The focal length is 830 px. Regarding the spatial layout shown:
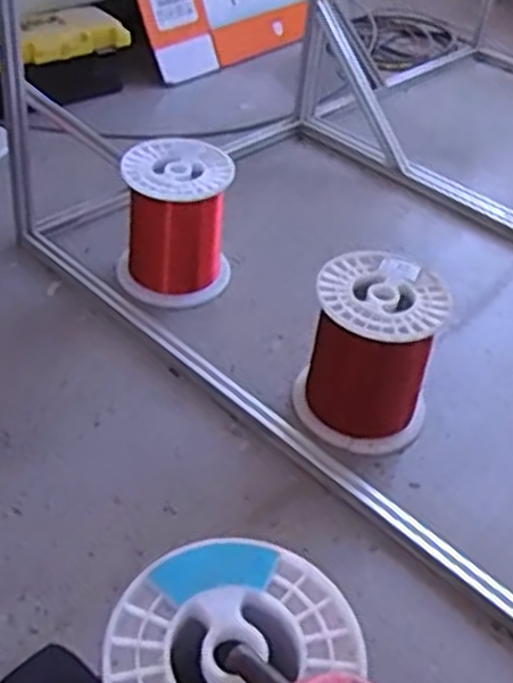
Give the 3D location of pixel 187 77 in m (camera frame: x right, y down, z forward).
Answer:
(-0.185, -0.707, 2.178)

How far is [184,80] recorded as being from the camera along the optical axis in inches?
85.22

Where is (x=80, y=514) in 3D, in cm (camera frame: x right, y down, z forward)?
(-23.9, 23.2, 114.8)

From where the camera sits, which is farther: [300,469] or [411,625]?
[300,469]

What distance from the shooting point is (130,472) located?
3.944 feet

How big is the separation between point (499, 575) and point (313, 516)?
10.44 inches

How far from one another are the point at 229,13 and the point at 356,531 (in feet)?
5.19

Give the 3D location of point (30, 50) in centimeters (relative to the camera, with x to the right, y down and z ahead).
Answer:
(-52.8, -68.1, 189.1)

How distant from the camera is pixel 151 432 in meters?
1.26

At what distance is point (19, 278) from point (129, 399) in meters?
0.37

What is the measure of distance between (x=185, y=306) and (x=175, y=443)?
1.097 feet

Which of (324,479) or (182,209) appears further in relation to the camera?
(182,209)

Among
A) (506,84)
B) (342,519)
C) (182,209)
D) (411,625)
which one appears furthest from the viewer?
(506,84)

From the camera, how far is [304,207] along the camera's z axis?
1.87 metres

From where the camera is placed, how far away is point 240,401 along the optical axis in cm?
134.9

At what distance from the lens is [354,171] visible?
185.7 centimetres

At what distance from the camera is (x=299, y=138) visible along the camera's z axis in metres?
2.03

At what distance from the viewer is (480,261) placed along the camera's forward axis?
168.4 cm

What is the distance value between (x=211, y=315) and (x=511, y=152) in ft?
3.18

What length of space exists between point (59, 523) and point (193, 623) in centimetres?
59.4

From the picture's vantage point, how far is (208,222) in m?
1.43

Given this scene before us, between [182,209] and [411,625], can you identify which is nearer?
[411,625]

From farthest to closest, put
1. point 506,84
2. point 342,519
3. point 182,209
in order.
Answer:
point 506,84
point 182,209
point 342,519
